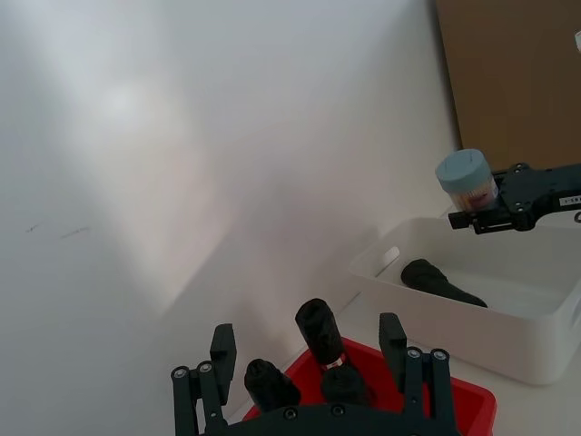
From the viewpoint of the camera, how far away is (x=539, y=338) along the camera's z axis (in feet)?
1.309

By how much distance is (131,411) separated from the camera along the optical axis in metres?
0.446

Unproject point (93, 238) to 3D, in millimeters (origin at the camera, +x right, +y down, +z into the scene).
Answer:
(-235, 30, 422)

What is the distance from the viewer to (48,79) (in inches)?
15.15

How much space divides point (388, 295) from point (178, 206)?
32.9 centimetres

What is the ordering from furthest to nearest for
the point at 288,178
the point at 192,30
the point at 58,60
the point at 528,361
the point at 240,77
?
1. the point at 288,178
2. the point at 240,77
3. the point at 192,30
4. the point at 528,361
5. the point at 58,60

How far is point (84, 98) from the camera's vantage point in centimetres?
40.8

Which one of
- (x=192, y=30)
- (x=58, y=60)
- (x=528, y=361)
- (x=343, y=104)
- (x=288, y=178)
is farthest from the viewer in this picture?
(x=343, y=104)

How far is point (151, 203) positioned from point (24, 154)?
0.467 feet

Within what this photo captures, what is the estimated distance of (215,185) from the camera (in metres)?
0.518

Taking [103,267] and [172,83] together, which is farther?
[172,83]

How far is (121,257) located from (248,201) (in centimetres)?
19.6

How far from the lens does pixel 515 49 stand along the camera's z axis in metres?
0.739

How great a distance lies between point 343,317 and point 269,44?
49.1 centimetres

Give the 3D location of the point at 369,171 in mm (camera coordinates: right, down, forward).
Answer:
(157, -84, 724)

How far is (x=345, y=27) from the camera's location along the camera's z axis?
2.156 feet

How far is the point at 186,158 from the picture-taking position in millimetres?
488

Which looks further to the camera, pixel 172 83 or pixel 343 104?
pixel 343 104

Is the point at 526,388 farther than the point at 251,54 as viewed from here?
No

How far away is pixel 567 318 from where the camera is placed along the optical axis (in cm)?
41.1

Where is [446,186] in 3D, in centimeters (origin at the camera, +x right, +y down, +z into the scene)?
(16.5, -2.8, 38.4)

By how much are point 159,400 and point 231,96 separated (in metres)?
0.430

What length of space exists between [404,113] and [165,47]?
526 millimetres
